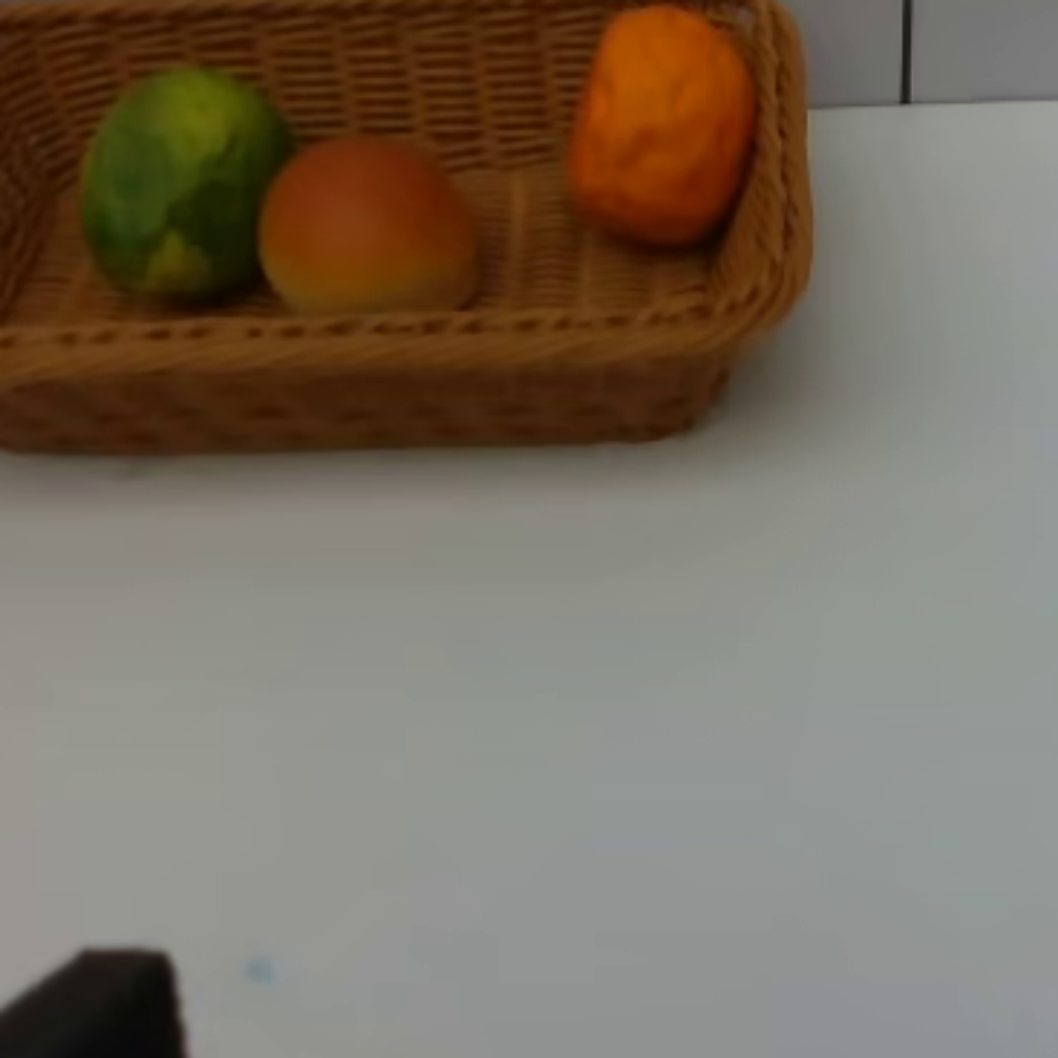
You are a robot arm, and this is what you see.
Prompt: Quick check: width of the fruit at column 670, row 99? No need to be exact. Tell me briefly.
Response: About 2 inches, judging by the image.

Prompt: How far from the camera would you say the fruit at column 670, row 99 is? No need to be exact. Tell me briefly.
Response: Somewhere near 21 inches.

